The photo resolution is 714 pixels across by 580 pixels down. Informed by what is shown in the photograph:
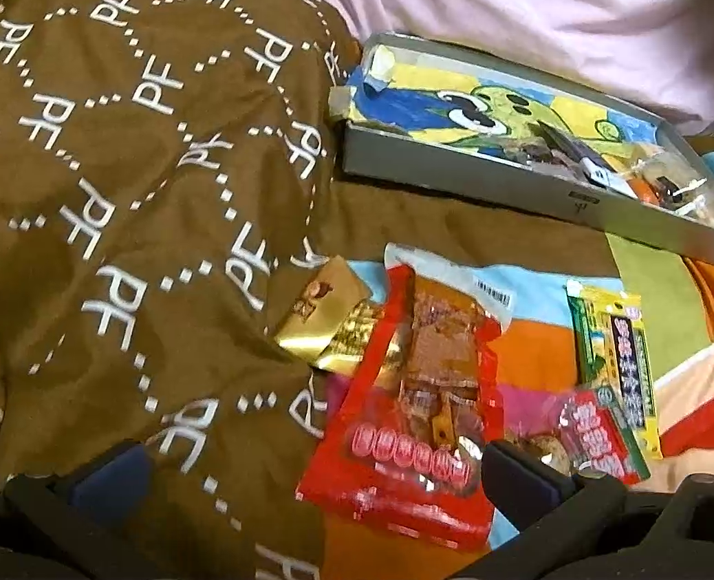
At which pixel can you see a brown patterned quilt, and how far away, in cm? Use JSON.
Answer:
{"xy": [35, 190], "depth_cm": 20.2}

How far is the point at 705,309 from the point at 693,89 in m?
0.364

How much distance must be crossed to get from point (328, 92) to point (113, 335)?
22.0 centimetres

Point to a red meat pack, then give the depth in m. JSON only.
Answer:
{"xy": [420, 397], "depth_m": 0.219}

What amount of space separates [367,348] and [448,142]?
0.226 meters

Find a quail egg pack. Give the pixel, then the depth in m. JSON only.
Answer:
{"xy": [592, 438], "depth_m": 0.243}

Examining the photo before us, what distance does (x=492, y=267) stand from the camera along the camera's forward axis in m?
0.310

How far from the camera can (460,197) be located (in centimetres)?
35.3

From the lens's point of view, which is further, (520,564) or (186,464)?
(186,464)

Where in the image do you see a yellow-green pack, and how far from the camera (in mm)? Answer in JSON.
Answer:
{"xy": [613, 356], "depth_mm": 274}

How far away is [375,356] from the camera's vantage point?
23.6 centimetres

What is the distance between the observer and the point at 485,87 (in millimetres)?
503

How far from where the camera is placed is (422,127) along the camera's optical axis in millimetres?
407

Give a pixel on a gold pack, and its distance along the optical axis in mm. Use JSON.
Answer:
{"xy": [331, 321], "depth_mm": 240}

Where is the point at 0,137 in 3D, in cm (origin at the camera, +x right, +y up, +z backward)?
(-18.1, 8.2, -21.0)

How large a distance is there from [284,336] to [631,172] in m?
0.309

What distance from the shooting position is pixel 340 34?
0.368 meters

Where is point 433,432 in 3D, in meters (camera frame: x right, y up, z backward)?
(0.033, -0.060, -0.210)

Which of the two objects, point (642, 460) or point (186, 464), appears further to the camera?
point (642, 460)

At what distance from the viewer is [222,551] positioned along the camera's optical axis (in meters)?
0.144

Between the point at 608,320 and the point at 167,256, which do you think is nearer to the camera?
the point at 167,256

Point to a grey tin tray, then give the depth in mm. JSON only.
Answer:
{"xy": [537, 190], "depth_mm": 328}

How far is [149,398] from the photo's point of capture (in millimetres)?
184
